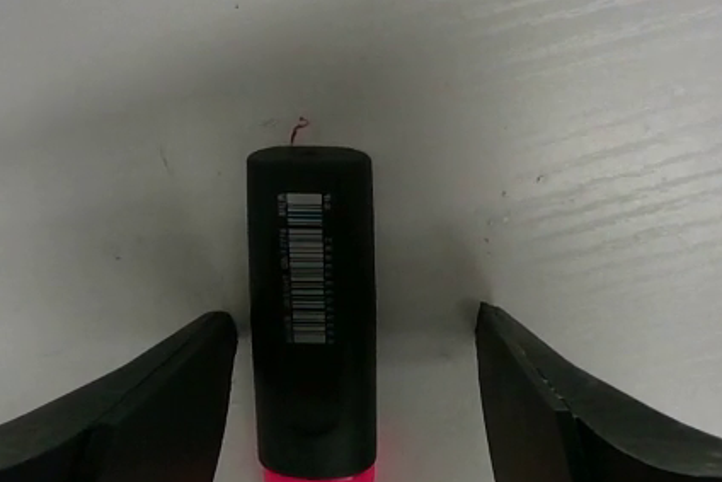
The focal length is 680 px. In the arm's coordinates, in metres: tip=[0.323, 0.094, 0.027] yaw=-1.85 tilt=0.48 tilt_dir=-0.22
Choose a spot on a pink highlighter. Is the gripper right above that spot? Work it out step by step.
Pink highlighter: pixel (309, 193)
Spot straight below the gripper: (354, 323)
Error right in the picture ≈ -0.008 m
Error up in the picture ≈ 0.034 m
Picture right, in the arm's axes = (cos(yaw), sin(yaw)) = (cos(-1.85), sin(-1.85)) = (-0.276, -0.961)
Picture up, in the arm's axes = (-sin(yaw), cos(yaw)) = (0.961, -0.276)
Move = error right * picture right + error up * picture up = -0.008 * (-0.276, -0.961) + 0.034 * (0.961, -0.276) = (0.035, -0.002) m
New position = tip + move = (0.323, 0.094) + (0.035, -0.002) = (0.358, 0.092) m
Length of the move = sqrt(0.035^2 + (-0.002)^2) = 0.035 m
Lined up (within 0.02 m)? 0.035 >= 0.02, so no
